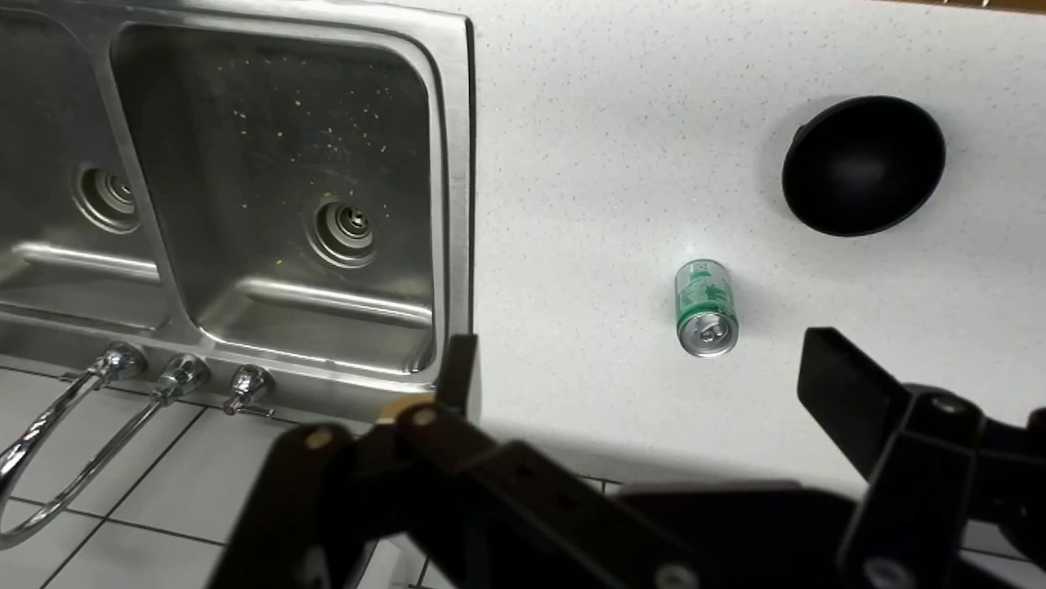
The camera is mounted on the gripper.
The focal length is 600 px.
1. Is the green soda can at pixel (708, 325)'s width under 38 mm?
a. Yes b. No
b
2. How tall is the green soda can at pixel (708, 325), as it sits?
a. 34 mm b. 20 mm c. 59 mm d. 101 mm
d
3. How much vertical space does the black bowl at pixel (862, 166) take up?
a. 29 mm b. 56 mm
b
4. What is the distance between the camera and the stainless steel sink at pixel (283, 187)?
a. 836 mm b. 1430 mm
a
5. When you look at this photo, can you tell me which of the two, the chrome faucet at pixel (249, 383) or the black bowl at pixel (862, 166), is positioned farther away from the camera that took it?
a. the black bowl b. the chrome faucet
b
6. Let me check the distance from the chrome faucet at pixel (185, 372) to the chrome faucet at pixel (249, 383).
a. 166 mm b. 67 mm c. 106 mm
c
